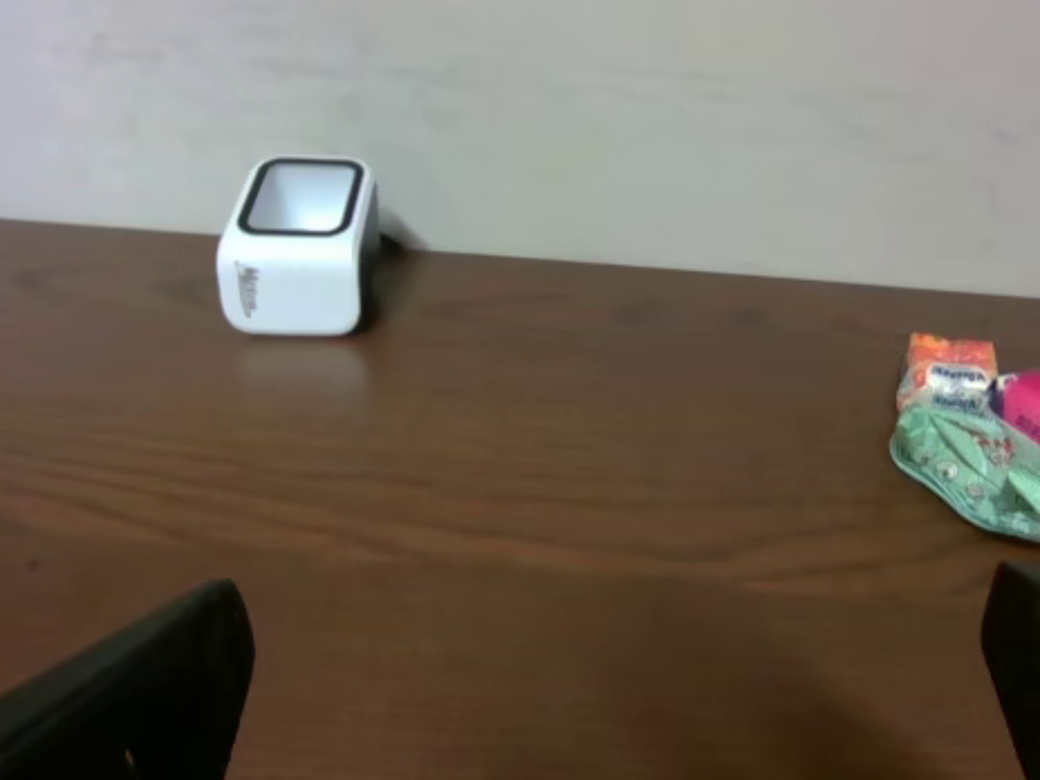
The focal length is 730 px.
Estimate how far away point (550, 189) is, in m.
0.59
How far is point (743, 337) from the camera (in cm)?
52.5
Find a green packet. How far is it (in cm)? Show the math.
Location: (1016, 487)
Opposite edges: (990, 530), (1036, 445)
Apparent size = √((1036 − 990)² + (530 − 445)²) = 97 px
Real size ≈ 4.6 cm
Distance = focal length × real size ÷ apparent size = 730 × 4.6 ÷ 97 = 34.6 cm
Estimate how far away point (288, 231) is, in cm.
46.9
